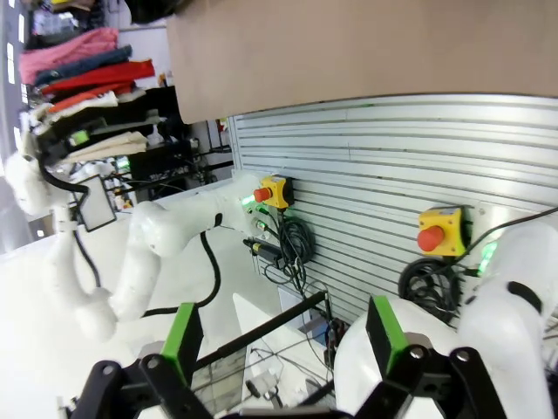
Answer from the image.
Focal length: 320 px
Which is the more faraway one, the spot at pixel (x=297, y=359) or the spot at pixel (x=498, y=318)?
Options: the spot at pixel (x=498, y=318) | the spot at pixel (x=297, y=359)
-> the spot at pixel (x=297, y=359)
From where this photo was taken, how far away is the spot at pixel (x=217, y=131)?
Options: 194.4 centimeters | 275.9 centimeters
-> 275.9 centimeters
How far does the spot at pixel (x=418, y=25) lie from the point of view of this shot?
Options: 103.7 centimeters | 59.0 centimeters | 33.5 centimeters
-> 33.5 centimeters
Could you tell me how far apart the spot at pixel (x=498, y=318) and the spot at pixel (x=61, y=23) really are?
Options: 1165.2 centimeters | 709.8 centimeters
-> 709.8 centimeters
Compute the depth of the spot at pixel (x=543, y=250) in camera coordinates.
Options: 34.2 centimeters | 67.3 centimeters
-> 34.2 centimeters
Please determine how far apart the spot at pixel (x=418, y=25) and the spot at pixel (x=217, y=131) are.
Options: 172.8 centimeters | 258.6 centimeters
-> 258.6 centimeters
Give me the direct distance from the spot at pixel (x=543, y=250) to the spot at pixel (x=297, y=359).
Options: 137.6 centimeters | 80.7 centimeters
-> 80.7 centimeters
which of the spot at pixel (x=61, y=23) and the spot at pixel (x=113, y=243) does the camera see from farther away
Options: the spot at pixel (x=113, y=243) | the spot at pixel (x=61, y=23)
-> the spot at pixel (x=61, y=23)
